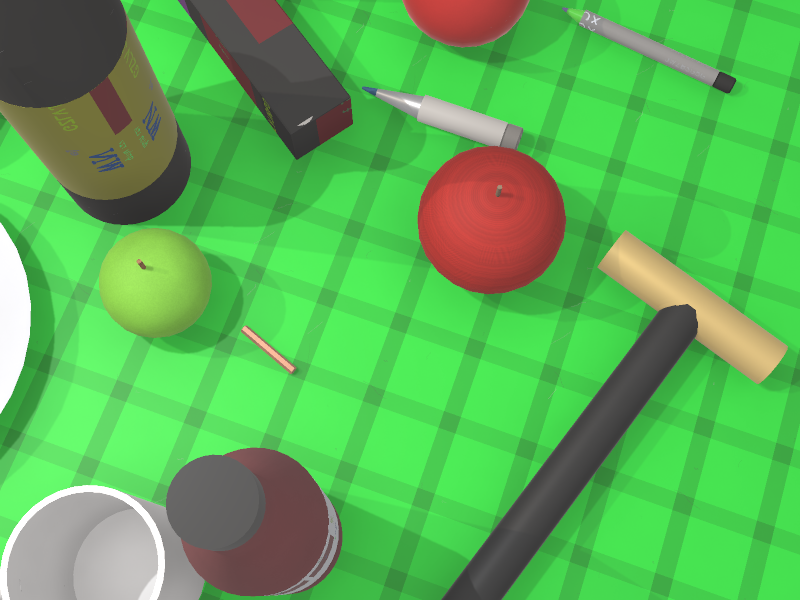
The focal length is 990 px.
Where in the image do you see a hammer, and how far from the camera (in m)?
[617,405], 0.537 m

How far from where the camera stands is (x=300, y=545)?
390 millimetres

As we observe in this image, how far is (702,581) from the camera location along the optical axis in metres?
0.54

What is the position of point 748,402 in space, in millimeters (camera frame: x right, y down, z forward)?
(198, 58, 564)

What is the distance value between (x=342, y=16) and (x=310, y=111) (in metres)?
0.09

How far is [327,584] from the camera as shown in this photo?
0.54 meters

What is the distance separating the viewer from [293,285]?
1.909 ft

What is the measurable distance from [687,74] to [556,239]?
0.544 feet

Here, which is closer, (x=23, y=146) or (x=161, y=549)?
(x=161, y=549)

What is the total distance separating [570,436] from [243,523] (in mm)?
262

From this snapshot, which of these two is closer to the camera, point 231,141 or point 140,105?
point 140,105

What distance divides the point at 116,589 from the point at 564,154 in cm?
35.8

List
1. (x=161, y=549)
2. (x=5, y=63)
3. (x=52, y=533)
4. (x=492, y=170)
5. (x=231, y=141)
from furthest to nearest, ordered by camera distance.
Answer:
(x=231, y=141), (x=492, y=170), (x=52, y=533), (x=161, y=549), (x=5, y=63)

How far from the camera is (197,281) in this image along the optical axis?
1.763 ft

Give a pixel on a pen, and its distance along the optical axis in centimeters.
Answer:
(653, 49), 61.5 centimeters

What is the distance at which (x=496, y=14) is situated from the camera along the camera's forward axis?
1.881 feet

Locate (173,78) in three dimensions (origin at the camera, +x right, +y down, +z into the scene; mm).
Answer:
(-141, -138, 619)

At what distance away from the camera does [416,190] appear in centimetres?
59.9

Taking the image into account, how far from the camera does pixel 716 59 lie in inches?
24.58
